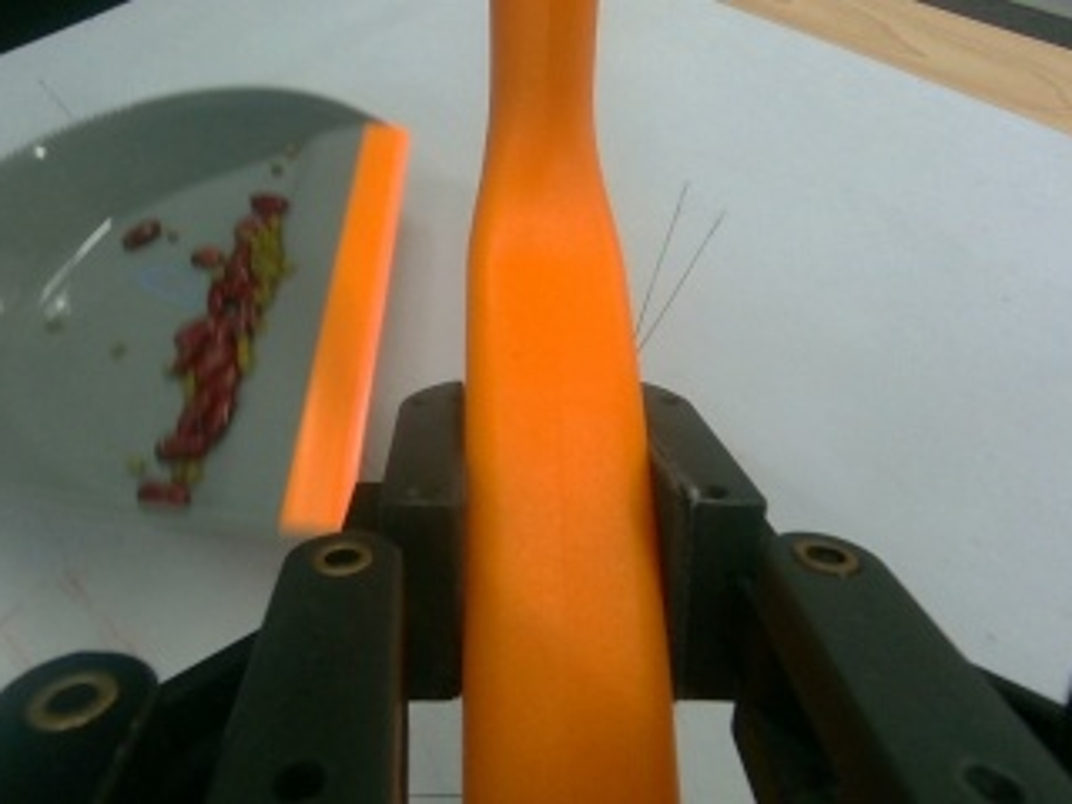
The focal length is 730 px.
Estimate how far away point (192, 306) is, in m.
0.246
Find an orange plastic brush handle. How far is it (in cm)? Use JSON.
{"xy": [567, 641], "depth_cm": 7.6}
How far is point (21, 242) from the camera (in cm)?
25.7
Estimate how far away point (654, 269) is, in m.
0.272
